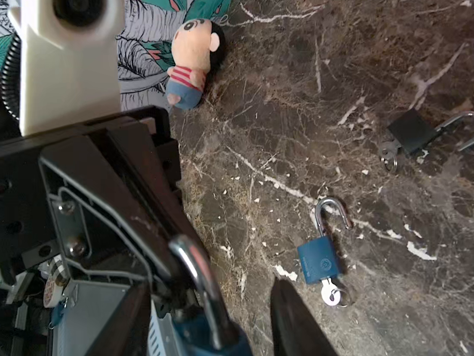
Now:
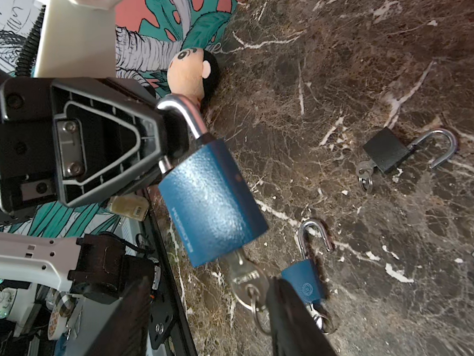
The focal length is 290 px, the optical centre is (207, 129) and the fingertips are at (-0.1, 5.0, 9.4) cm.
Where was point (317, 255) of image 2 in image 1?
[334, 232]
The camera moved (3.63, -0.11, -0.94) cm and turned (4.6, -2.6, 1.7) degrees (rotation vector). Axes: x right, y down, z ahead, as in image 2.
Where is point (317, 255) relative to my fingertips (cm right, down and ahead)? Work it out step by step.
Same point in image 1: (334, 232)
Lens distortion: small
Without the rotation = (334, 232) rotated by (-4.6, 2.6, -1.7) degrees = (358, 257)
Shift in x = 358 - 317 = 41 px
Pixels from centre = 358 - 207 = 151 px
Depth = (focal length × move right - pixels from centre × move ahead) / shift = (290 × 3.63 - 151 × (-0.94)) / 41 = (1052.7 - (-141.94)) / 41 = 1194.64 / 41 = 29.1 cm
Right of the camera ≈ 11.0 cm
Down from the camera ≈ 11.7 cm
Offset = (right, down, depth) - fingertips = (11.0, 11.7, 29.1) - (-0.1, 5.0, 9.4) = (11.1, 6.7, 19.7) cm
Between the fingers? no
